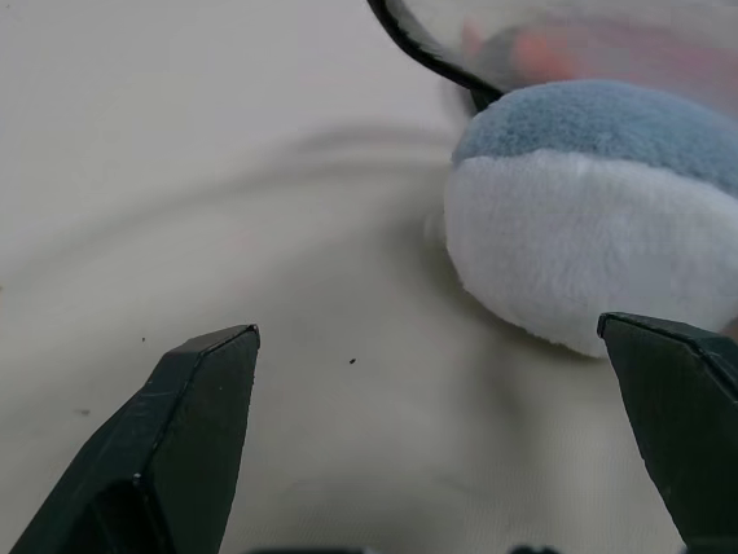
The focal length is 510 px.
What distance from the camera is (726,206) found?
9.6 centimetres

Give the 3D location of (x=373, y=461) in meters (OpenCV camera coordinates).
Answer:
(0.001, 0.041, 0.114)

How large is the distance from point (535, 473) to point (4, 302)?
5.68 inches

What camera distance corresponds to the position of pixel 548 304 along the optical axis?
0.371 ft

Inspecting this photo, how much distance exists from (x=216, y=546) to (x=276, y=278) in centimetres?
8.5

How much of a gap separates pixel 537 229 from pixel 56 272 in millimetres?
133

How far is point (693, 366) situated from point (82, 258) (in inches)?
6.13

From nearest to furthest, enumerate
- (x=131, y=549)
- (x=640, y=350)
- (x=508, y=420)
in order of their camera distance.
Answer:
1. (x=131, y=549)
2. (x=640, y=350)
3. (x=508, y=420)

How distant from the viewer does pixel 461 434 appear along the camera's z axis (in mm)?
122

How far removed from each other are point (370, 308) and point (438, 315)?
0.019 metres

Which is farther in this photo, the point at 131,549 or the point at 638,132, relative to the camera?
the point at 638,132

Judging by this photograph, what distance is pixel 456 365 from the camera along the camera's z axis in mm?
135

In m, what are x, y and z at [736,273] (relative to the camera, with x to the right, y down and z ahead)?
(0.073, -0.001, 0.099)

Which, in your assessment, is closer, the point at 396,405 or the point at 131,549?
the point at 131,549

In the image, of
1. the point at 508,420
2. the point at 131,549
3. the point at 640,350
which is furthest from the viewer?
the point at 508,420

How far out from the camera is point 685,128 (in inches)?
3.98

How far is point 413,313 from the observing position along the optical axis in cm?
14.5

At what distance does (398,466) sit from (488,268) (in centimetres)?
5.0

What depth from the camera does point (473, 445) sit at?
4.72 inches

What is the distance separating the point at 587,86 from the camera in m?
0.111

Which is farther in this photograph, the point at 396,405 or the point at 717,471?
the point at 396,405

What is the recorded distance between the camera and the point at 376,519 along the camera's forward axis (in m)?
0.104

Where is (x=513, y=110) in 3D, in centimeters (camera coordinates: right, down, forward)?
(3.3, -3.8, 11.4)
